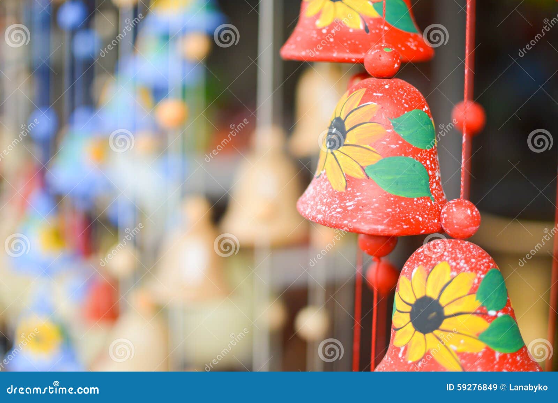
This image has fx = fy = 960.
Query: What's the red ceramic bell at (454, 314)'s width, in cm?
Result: around 6.8 centimetres
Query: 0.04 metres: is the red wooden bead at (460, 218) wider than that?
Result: no
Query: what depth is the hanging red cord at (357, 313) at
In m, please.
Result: around 0.528 metres
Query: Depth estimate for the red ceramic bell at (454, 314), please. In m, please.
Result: around 0.415 metres
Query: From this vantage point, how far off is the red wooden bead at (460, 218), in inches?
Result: around 16.3 inches
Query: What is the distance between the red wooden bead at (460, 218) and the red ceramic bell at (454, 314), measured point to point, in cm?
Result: around 4.1 centimetres
